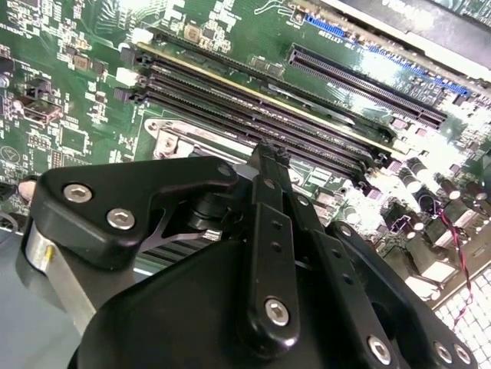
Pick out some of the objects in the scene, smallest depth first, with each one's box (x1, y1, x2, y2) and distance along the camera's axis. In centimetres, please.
- red and black wire: [437, 208, 473, 329]; 17.6 cm
- green motherboard: [0, 0, 491, 254]; 17.9 cm

